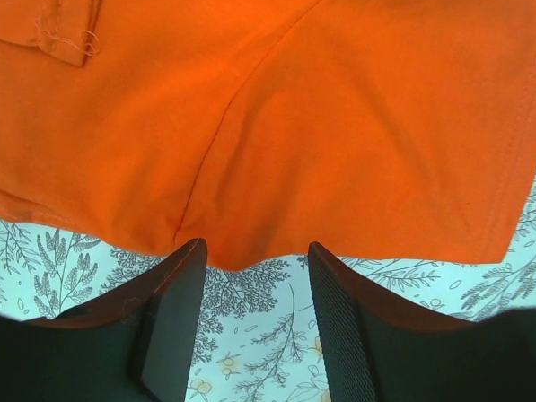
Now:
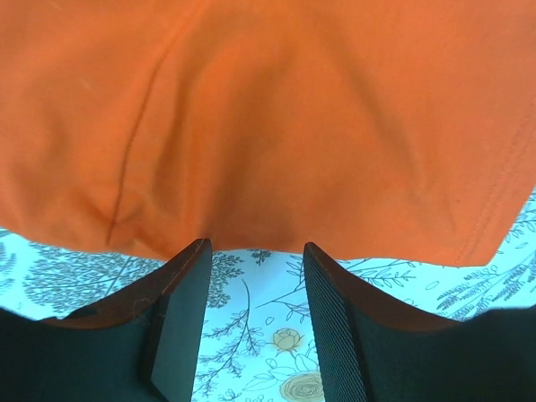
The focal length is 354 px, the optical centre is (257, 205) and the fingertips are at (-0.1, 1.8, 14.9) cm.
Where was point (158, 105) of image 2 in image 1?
[225, 134]
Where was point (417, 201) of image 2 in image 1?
[434, 205]
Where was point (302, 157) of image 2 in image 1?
[336, 172]
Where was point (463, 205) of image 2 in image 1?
[473, 207]
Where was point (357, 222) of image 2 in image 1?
[385, 225]
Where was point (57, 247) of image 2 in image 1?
[133, 254]
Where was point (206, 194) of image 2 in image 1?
[257, 204]
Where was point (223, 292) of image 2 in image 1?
[271, 296]
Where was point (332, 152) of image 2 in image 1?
[361, 167]
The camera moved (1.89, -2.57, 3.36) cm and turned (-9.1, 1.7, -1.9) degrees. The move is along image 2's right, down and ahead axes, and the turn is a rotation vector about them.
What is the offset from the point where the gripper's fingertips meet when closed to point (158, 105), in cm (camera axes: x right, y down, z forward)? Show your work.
Match in image 1: (225, 134)
Lens distortion: small
Without the rotation = (225, 134) rotated by (9.1, -1.7, 1.9) degrees = (216, 71)
Shift in x = 216 − 158 = 58 px
Pixels from centre = 216 − 257 = -41 px
Depth = (focal length × move right − pixels from centre × move ahead) ÷ shift = (354 × 1.89 − (-41) × 3.36) ÷ 58 = (669.06 − (-137.76)) ÷ 58 = 806.82 ÷ 58 = 13.9 cm
Right of the camera = (x − centre x) × depth ÷ focal length = (158 − 257) × 13.9 ÷ 354 = -3.9 cm
Down from the camera = (y − centre y) × depth ÷ focal length = (105 − 205) × 13.9 ÷ 354 = -3.9 cm
From the fingertips = (right, down, depth) − fingertips = (-3.9, -3.9, 13.9) − (-0.1, 1.8, 14.9) = (-3.8, -5.7, -1.0) cm
Between the fingers? no
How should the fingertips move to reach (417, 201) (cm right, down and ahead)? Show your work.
Match in image 1: (434, 205)
Lens distortion: small
Without the rotation = (434, 205) rotated by (9.1, -1.7, 1.9) degrees = (424, 154)
Shift in y = 154 − 201 = -47 px
Pixels from centre = 154 − 205 = -51 px
Depth = (focal length × move down − pixels from centre × move ahead) ÷ shift = (354 × (-2.57) − (-51) × 3.36) ÷ (-47) = (-909.78 − (-171.36)) ÷ (-47) = -738.42 ÷ (-47) = 15.7 cm
Right of the camera = (x − centre x) × depth ÷ focal length = (417 − 257) × 15.7 ÷ 354 = 7.1 cm
Down from the camera = (y − centre y) × depth ÷ focal length = (201 − 205) × 15.7 ÷ 354 = -0.2 cm
From the fingertips = (right, down, depth) − fingertips = (7.1, -0.2, 15.7) − (-0.1, 1.8, 14.9) = (7.2, -2.0, 0.8) cm
Between the fingers? no
